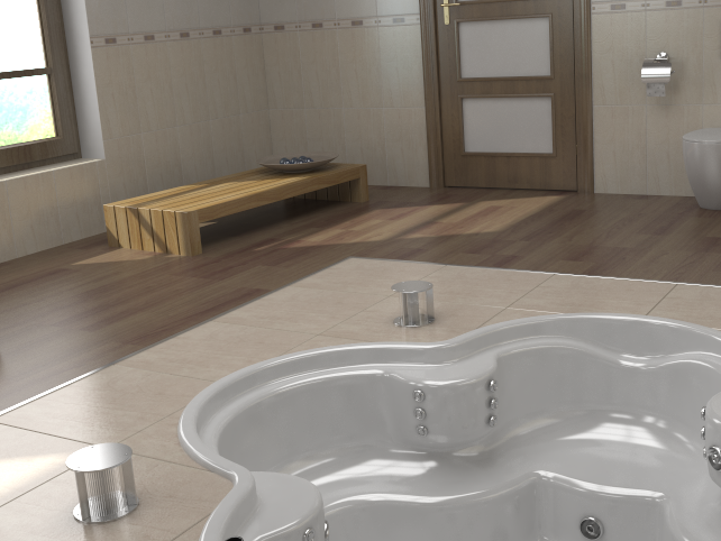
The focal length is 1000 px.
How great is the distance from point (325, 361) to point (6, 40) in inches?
115

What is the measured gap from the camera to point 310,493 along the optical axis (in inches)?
97.5

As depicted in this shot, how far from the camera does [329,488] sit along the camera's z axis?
3.24m

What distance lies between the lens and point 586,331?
3456mm

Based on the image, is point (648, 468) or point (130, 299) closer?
point (648, 468)

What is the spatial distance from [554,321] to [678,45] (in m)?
2.45

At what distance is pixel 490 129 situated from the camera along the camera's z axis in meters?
5.95

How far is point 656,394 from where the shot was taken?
3347 mm

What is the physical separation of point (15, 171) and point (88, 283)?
114 centimetres

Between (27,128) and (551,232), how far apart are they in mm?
2804

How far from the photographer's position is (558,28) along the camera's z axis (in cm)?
555

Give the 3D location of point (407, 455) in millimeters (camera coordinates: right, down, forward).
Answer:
(154, 608, 3302)

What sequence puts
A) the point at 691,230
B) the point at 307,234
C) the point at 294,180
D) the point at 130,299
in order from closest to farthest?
1. the point at 130,299
2. the point at 691,230
3. the point at 307,234
4. the point at 294,180

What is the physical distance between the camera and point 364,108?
6349 millimetres

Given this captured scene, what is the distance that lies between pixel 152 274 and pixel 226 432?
1754 mm

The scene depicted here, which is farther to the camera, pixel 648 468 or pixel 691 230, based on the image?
pixel 691 230

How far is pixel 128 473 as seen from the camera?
2.35 metres

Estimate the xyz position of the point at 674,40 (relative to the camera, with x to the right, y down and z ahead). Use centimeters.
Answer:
(167, -122, 522)

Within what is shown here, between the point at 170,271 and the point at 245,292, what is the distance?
2.00 ft

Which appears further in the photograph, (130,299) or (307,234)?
(307,234)

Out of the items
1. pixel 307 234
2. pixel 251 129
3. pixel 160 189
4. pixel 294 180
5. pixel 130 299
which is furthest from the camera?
pixel 251 129

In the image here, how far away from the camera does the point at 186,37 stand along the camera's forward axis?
6.02 meters

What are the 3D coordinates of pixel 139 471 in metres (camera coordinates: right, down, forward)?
(-0.56, 0.51, 2.56)
